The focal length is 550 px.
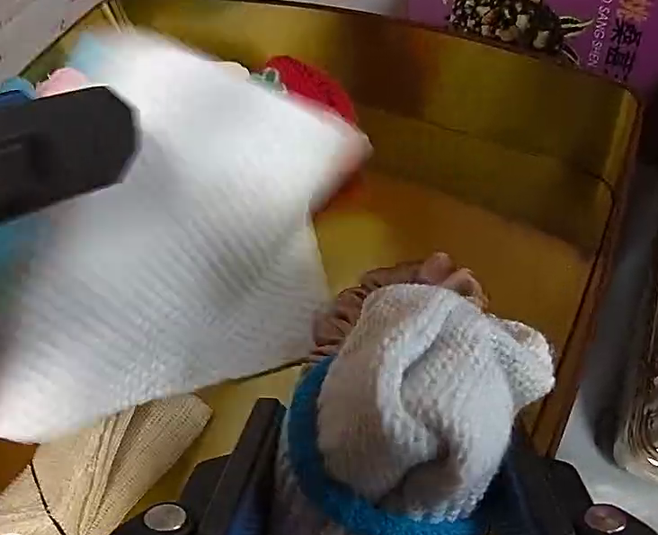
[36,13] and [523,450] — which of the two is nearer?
[523,450]

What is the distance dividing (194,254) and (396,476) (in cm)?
7.4

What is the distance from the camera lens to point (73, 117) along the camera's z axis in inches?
3.38

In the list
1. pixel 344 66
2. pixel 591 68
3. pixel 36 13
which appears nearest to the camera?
pixel 591 68

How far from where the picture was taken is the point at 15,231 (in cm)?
16.6

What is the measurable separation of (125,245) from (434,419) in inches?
3.22

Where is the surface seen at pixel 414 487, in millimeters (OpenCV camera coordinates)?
(13, 36, 84)

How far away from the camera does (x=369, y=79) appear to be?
0.23 meters

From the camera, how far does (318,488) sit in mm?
90

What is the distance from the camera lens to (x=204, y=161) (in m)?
0.13

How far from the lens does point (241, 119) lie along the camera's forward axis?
13.5 cm

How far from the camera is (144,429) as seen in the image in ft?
0.55

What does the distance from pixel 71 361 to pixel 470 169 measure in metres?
0.17

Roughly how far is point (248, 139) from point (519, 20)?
0.389ft

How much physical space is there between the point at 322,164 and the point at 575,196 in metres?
0.11

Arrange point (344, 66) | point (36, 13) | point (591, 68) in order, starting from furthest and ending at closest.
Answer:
1. point (36, 13)
2. point (344, 66)
3. point (591, 68)

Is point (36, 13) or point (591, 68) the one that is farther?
point (36, 13)

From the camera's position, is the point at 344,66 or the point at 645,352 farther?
the point at 344,66

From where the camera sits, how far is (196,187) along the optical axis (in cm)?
12.9

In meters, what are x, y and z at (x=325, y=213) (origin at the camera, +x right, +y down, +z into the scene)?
(-0.001, -0.021, 0.220)

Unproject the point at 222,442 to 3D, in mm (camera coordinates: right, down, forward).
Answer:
(-37, 59, 180)

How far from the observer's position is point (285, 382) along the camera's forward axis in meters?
0.19

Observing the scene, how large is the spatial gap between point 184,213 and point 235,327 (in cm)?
3.7
